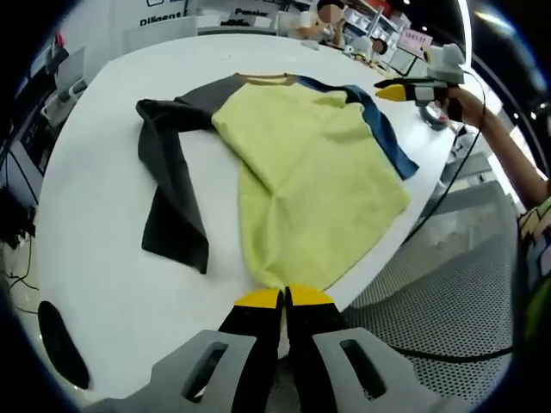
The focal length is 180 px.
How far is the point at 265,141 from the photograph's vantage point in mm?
206

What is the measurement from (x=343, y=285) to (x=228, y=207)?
12.8 cm

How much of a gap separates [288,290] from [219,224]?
8.4cm

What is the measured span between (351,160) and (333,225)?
0.108 m

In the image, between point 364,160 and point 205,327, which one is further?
point 364,160

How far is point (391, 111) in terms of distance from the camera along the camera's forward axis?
437mm

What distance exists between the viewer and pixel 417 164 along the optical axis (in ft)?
1.002

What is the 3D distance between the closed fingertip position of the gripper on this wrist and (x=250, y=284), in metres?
0.025

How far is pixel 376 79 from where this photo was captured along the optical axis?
0.699 metres

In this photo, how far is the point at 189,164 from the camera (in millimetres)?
175

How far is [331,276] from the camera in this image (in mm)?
151

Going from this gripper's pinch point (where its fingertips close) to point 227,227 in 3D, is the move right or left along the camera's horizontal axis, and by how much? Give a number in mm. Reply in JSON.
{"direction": "left", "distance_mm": 42}

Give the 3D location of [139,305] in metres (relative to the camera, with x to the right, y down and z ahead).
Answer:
(-0.115, 0.082, 0.099)

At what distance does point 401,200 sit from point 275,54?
59.4 cm

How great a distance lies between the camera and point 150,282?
11.2 centimetres

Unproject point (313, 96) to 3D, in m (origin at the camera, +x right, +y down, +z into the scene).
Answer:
(0.067, -0.214, 0.308)

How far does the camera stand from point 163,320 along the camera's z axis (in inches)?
3.96

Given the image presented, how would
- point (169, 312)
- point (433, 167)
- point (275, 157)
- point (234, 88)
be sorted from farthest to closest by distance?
point (433, 167) → point (234, 88) → point (275, 157) → point (169, 312)

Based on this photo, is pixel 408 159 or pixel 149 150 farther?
pixel 408 159

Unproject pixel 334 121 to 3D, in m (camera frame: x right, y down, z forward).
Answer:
(0.089, -0.136, 0.264)

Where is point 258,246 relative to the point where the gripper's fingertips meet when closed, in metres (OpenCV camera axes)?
(-0.015, -0.017, 0.025)

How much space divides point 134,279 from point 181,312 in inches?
1.98

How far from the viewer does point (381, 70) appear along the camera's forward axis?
1048 mm

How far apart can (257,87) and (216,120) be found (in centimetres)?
15.3

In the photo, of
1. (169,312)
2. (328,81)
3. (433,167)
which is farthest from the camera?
(328,81)

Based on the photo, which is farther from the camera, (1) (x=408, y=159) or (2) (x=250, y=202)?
(1) (x=408, y=159)

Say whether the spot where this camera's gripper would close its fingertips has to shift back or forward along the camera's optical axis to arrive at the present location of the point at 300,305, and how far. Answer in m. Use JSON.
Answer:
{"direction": "back", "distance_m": 0.042}
